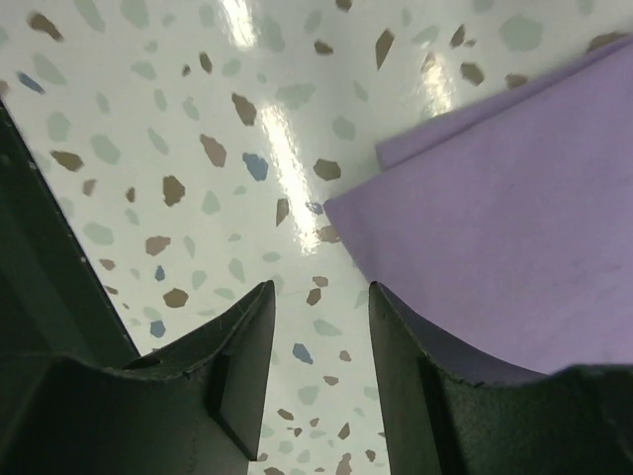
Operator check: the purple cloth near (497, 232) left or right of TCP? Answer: Right
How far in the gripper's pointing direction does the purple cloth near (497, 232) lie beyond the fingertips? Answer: 5.6 cm
